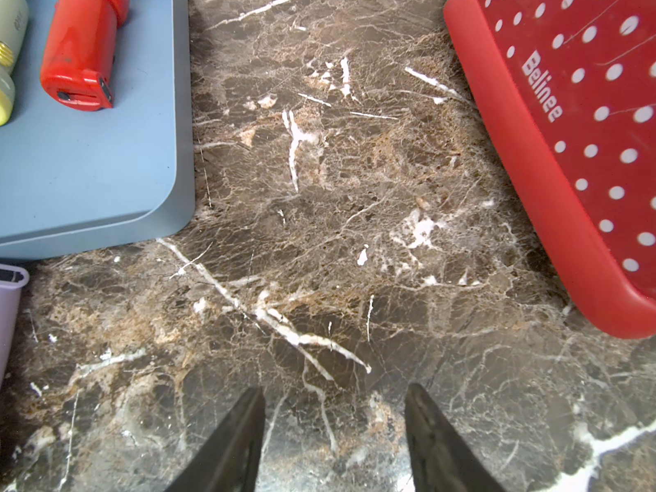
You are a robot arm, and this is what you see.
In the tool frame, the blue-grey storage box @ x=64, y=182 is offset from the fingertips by 203 mm to the left, 34 mm up and 139 mm forward.
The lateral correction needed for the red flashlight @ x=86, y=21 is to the left.
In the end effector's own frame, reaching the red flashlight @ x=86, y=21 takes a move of 189 mm to the left, 135 mm up and 192 mm forward.
